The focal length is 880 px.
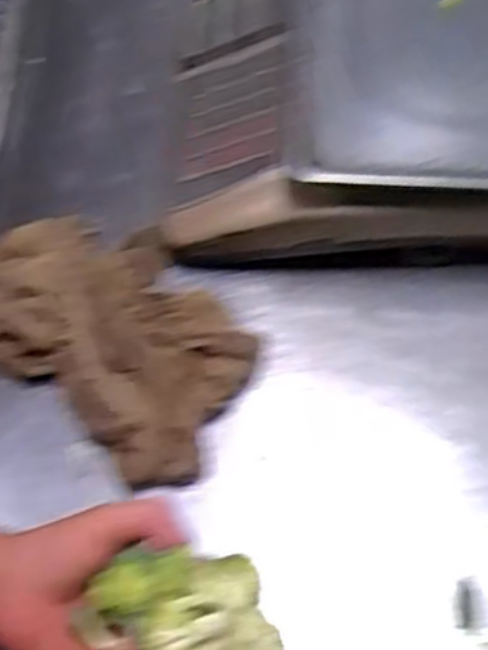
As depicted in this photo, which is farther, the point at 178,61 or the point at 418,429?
the point at 178,61

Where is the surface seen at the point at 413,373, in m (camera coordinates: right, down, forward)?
(0.119, 0.032, 0.625)

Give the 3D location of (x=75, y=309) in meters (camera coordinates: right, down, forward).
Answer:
(-0.115, -0.011, 0.598)

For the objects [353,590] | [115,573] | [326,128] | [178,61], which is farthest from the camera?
[178,61]

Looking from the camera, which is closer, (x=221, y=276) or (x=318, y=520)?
(x=318, y=520)

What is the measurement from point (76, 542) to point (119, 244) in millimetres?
253

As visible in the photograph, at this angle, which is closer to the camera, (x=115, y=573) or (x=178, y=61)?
(x=115, y=573)

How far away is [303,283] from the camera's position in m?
0.655

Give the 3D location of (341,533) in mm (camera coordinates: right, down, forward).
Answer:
(61, 130, 572)

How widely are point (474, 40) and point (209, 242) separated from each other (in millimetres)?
249

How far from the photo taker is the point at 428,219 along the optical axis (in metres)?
0.602

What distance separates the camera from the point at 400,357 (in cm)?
62.9

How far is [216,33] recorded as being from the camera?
72.8 cm

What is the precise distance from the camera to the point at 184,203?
2.112 feet

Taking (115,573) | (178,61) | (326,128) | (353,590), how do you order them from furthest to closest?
(178,61) → (326,128) → (353,590) → (115,573)

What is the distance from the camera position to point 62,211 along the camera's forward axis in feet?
2.220

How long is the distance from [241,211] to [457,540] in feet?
0.858

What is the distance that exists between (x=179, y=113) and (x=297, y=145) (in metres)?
0.138

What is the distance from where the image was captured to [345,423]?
0.608 meters

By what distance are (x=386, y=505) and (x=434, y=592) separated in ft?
0.192

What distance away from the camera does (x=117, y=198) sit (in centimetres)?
67.8

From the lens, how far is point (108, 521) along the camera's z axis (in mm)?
475

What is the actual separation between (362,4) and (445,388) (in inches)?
12.03
